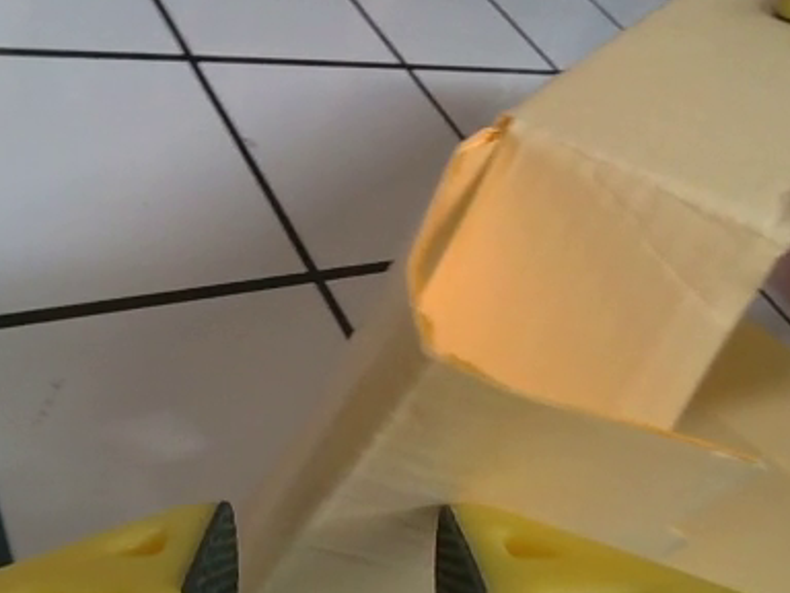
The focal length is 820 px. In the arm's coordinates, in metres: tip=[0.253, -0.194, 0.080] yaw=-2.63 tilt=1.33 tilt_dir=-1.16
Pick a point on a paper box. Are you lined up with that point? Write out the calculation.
Paper box: at (618, 221)
Where the gripper would land if it went straight down: (337, 542)
Gap right in the image ≈ 0.022 m
Gap up in the image ≈ 0.030 m
Image right, in the arm's axes = (cos(yaw), sin(yaw)) = (cos(-2.63), sin(-2.63)) = (-0.872, -0.490)
Image up, in the arm's axes = (-sin(yaw), cos(yaw)) = (0.490, -0.872)
Move = gap right × image right + gap up × image up = 0.022 × (-0.872, -0.490) + 0.030 × (0.490, -0.872) = (-0.004, -0.037) m
Goal = tip + move = (0.253, -0.194) + (-0.004, -0.037) = (0.249, -0.231) m
Distance to move = √((-0.004)² + (-0.037)²) = 0.037 m
Lined up (within 0.02 m)? 0.037 ≥ 0.02, so no
